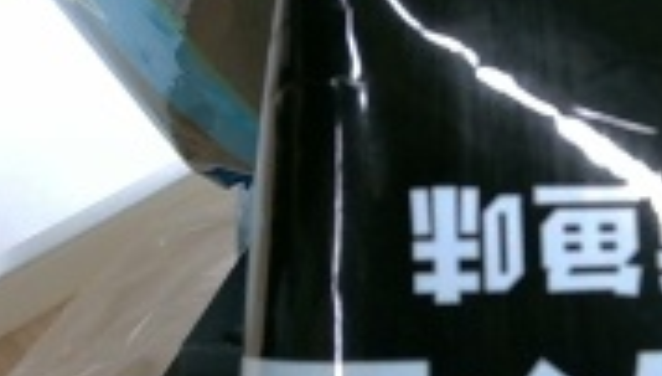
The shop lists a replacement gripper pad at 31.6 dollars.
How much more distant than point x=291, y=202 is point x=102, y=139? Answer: 23.3 centimetres.
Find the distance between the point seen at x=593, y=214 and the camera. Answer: 5.8 centimetres.
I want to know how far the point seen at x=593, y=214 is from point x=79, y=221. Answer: 16.4 centimetres.
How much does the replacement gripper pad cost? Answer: 31.6 dollars
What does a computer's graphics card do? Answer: It processes and produces the images shown on the screen.
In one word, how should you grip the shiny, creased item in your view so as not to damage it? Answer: Gently
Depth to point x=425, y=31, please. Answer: 6.0 centimetres.
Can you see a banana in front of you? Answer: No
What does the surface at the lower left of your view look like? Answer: Light brown and wood-like
